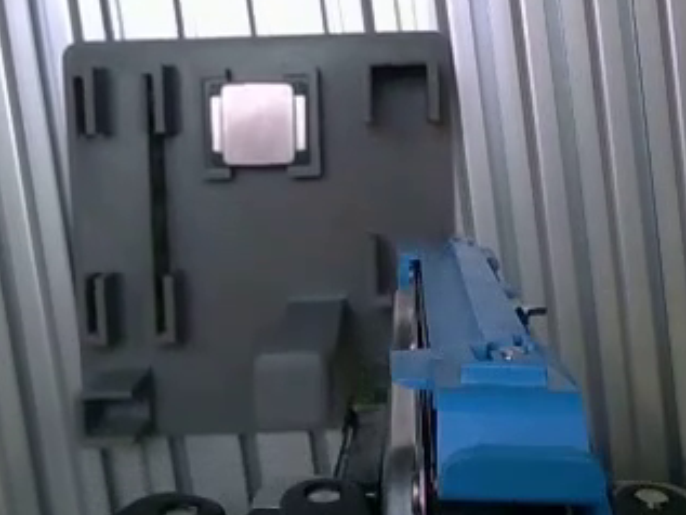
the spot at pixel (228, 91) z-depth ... 44.5 centimeters.
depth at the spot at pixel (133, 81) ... 45.4 centimeters.
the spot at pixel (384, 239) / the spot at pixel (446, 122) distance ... 7.1 centimeters.
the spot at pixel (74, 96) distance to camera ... 43.8 centimeters.
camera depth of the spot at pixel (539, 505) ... 10.9 centimeters.
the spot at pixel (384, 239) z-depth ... 46.2 centimeters.
